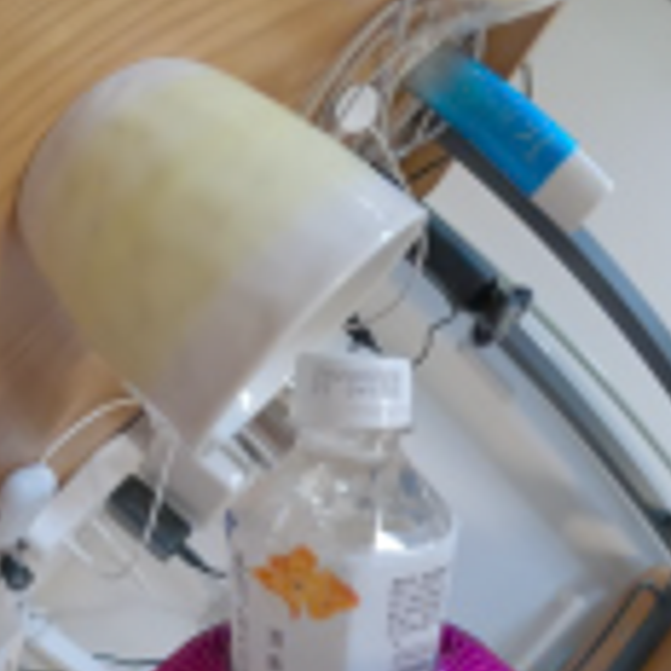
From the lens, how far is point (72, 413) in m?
0.249

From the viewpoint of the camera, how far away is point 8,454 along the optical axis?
8.11 inches

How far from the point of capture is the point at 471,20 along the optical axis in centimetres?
20.9

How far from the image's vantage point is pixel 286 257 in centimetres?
9.2

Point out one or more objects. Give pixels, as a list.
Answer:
- water bottle (349, 569)

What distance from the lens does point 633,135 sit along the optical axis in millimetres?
656

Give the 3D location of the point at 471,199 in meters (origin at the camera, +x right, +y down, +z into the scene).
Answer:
(0.157, -0.163, 0.565)

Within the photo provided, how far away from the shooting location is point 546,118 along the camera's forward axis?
240 millimetres

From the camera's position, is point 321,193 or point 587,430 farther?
point 587,430

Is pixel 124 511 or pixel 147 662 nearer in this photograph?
pixel 124 511

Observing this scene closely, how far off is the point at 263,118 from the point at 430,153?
0.298 meters

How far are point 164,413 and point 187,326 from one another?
0.024m

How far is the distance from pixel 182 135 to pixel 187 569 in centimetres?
43.1

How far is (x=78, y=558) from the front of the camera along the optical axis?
1.356ft

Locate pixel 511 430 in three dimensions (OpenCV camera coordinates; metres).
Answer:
(0.186, 0.096, 0.503)

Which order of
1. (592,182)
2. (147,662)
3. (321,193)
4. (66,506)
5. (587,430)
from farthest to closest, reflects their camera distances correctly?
(587,430), (147,662), (66,506), (592,182), (321,193)

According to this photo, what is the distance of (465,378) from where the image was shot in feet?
1.668

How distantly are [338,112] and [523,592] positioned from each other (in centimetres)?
49.0
